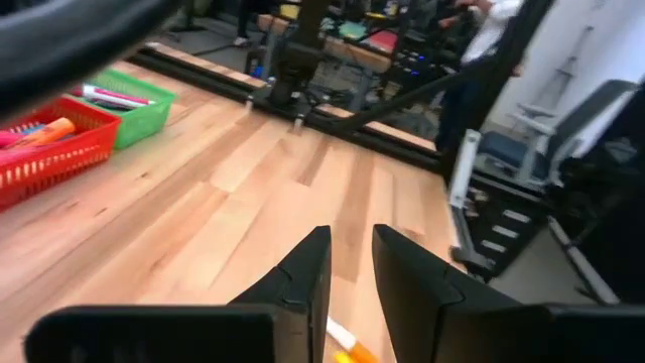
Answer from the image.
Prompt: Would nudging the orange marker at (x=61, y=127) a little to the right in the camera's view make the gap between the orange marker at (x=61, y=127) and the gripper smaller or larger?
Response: smaller

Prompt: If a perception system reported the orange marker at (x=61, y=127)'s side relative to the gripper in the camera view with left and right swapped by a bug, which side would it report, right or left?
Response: right

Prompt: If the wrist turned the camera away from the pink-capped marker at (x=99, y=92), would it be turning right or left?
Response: right

